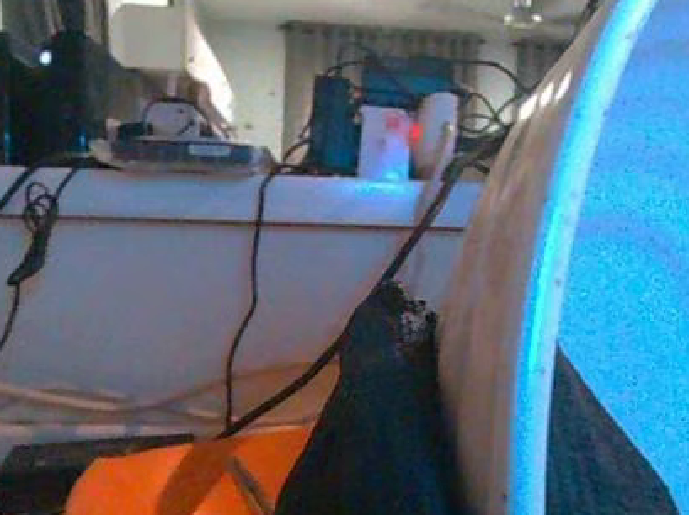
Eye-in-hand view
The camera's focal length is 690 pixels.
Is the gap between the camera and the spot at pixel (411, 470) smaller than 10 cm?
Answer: yes
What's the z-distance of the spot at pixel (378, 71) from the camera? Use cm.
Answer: It's 57.1 cm away.
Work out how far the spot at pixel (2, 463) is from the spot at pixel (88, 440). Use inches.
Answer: roughly 2.3 in
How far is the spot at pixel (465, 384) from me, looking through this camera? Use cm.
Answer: The depth is 6.8 cm.
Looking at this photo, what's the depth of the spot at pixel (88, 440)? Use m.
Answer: I'd say 0.510 m.
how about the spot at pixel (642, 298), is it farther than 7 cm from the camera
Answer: yes
